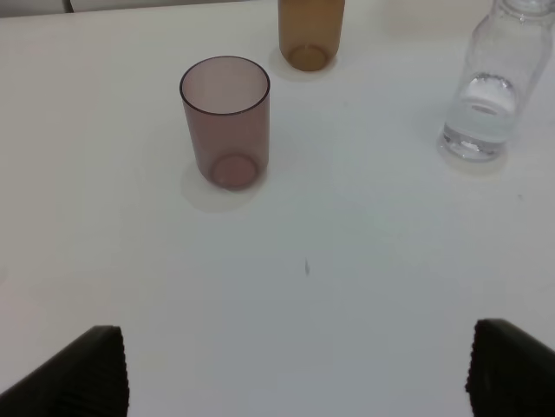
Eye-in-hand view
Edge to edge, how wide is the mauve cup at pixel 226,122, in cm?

6.1

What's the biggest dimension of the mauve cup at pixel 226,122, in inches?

4.1

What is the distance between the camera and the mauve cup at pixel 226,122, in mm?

376

